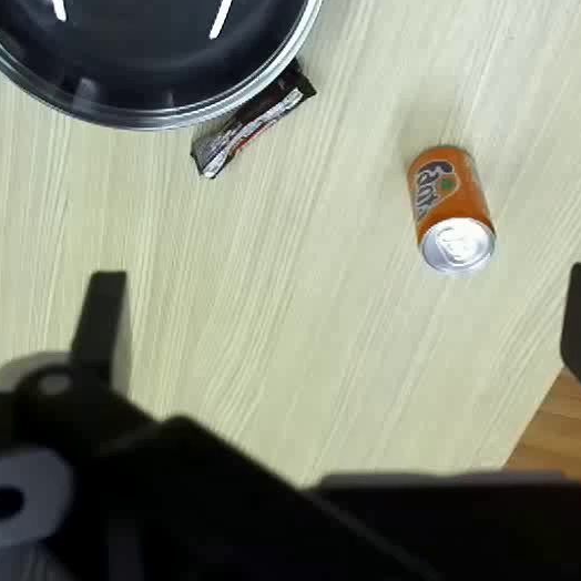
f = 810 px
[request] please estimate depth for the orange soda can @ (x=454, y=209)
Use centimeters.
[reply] 60.3
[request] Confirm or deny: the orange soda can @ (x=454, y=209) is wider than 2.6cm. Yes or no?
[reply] Yes.
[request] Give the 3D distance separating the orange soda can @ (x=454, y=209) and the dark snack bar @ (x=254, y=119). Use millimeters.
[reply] 170
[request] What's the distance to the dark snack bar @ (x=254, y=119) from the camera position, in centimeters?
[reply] 65.5
